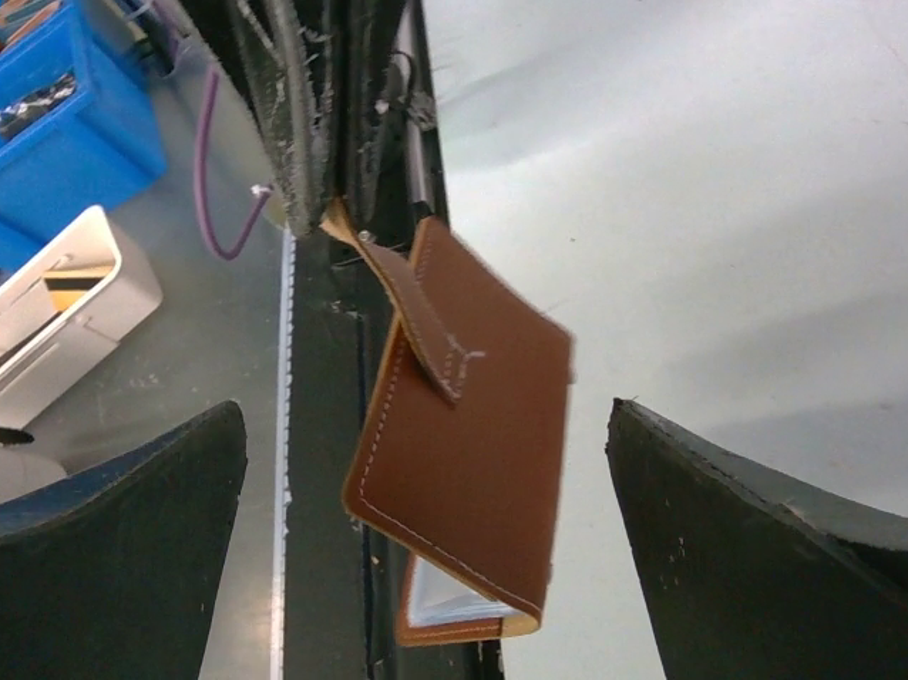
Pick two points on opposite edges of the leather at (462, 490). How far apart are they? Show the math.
Physical size ≈ 12.7 cm
Endpoints: (443, 223), (473, 639)
Size in pixels = √((473 - 443)² + (639 - 223)²) = 417 px
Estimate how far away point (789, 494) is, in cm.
8.9
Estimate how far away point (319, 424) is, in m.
0.434
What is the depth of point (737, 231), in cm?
37.7
